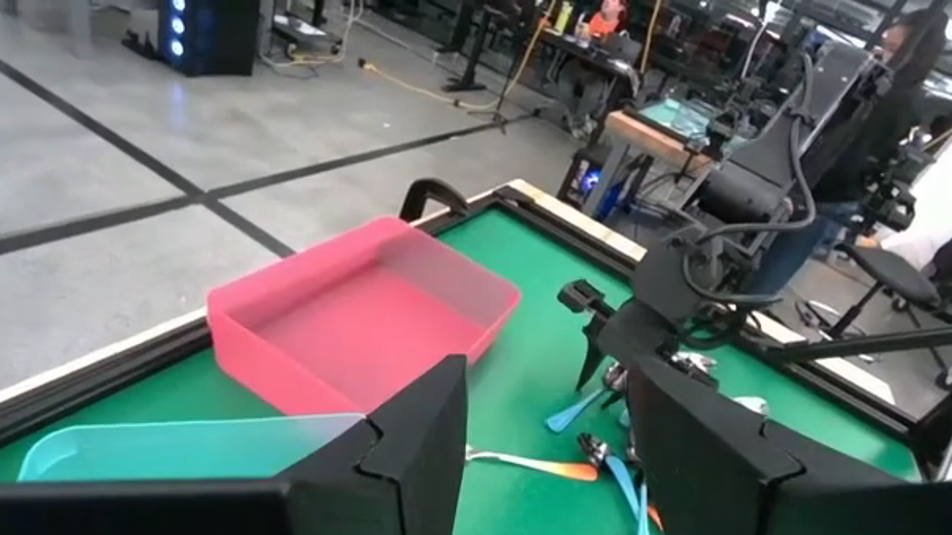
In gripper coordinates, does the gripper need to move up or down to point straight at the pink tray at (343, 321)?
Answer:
down
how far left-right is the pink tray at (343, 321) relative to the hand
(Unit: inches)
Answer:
left 6.7 inches
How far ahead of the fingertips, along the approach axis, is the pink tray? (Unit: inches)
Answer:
14.7 inches
